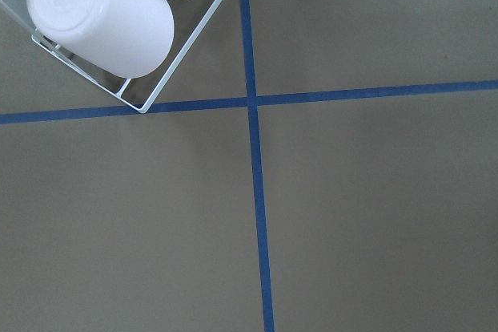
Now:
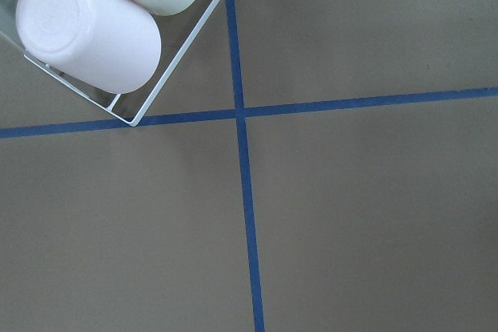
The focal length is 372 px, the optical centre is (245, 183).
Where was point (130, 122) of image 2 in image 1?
[139, 109]
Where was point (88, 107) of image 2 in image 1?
[96, 93]
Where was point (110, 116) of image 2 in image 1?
[118, 102]
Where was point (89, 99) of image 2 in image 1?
[98, 84]
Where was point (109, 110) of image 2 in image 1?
[118, 96]
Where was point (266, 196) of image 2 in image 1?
[277, 187]
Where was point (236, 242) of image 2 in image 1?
[246, 233]
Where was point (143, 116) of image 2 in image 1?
[153, 103]
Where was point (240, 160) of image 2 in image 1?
[251, 150]
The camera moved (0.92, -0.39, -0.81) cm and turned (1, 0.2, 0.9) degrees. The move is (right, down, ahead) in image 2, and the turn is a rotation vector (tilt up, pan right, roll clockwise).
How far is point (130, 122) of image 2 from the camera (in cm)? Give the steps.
Same point in image 1: (139, 109)
Lens distortion: small
With the camera's turn undone = (139, 109) rotated by (-1, -0.2, -0.9) degrees = (137, 117)
Parallax in x = 137 − 130 = 7 px, too small to triangulate
Depth ≈ 38.2 cm
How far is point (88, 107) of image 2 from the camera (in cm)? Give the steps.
Same point in image 1: (96, 93)
Lens distortion: small
With the camera's turn undone = (96, 93) rotated by (-1, -0.2, -0.9) degrees = (94, 102)
Parallax in x = 94 − 88 = 6 px, too small to triangulate
Depth ≈ 39.0 cm
